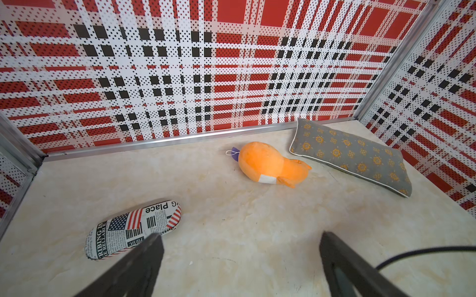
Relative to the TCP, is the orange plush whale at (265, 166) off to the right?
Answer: Yes
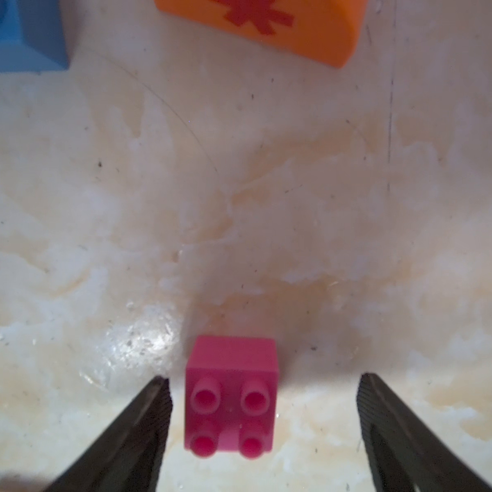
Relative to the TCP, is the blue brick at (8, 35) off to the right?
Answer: No
